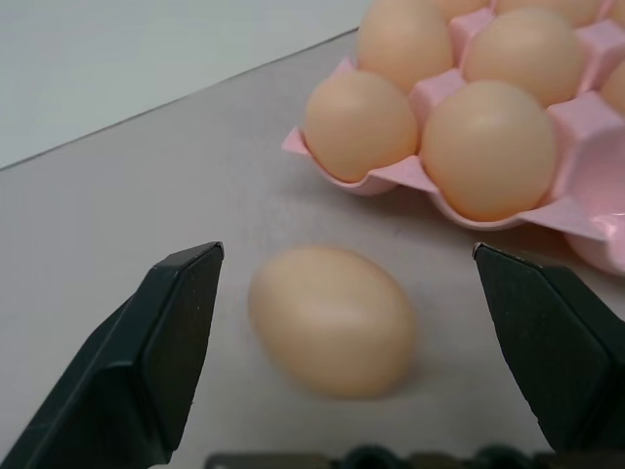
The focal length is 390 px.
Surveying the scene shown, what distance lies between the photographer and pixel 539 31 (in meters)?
0.132

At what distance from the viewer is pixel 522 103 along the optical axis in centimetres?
11.8

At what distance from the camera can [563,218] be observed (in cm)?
11.1

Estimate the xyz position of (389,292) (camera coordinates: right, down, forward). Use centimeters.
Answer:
(2.0, 1.4, 9.9)

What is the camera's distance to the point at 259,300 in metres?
0.109

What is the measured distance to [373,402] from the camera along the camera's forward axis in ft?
0.341

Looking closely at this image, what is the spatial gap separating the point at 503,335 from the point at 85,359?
0.085 meters

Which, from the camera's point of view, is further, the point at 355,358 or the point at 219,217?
the point at 219,217

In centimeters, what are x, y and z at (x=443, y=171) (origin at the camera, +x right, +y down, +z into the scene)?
(4.1, -2.1, 12.0)

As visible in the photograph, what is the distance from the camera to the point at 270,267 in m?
0.112

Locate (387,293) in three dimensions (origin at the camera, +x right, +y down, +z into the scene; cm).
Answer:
(1.9, 1.5, 9.9)

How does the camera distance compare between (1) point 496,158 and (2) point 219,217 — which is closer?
(1) point 496,158

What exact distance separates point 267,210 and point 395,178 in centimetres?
5.3

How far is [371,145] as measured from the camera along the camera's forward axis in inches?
5.11

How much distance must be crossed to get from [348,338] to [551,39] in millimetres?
125

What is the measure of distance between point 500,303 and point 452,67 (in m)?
0.105

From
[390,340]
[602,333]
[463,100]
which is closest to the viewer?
[602,333]

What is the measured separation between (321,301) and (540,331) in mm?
49

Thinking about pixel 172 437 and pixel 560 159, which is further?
pixel 560 159

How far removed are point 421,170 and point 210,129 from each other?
11.3 centimetres

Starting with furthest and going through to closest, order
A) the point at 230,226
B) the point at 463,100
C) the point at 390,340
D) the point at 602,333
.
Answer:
the point at 230,226, the point at 463,100, the point at 390,340, the point at 602,333

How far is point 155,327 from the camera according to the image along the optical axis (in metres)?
0.063

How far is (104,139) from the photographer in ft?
0.639
